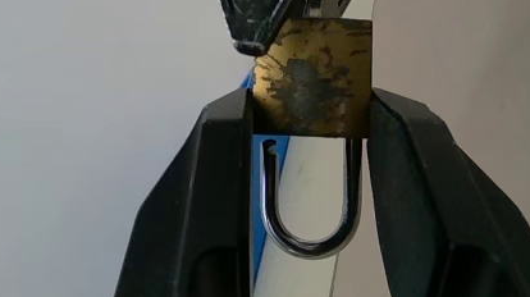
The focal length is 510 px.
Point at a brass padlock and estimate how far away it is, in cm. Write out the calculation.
Location: (311, 76)
Edges: (254, 74), (372, 79)
Size in pixels = √((372 − 254)² + (79 − 74)²) = 118 px
Real size ≈ 2.4 cm
Depth = focal length × real size ÷ size in pixels = 510 × 2.4 ÷ 118 = 10.4 cm
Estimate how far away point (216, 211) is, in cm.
6.7
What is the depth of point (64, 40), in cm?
60.1
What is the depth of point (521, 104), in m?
0.201
